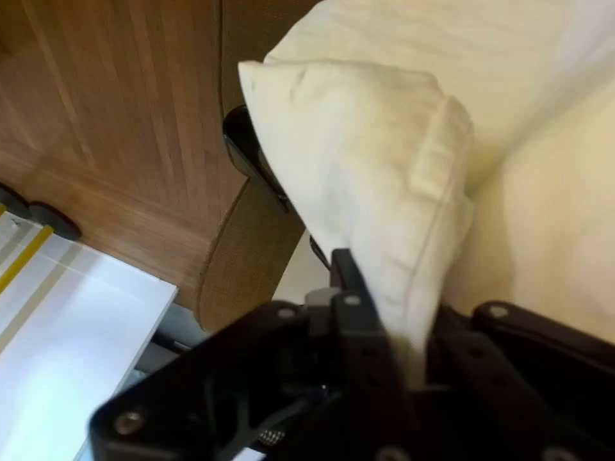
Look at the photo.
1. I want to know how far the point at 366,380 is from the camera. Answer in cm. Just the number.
9.0
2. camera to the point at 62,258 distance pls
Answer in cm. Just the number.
300.5
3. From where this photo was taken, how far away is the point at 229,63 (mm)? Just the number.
692
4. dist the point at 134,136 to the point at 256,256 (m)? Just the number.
1.204
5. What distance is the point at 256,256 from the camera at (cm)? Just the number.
85.9
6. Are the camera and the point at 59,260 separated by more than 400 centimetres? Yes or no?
no
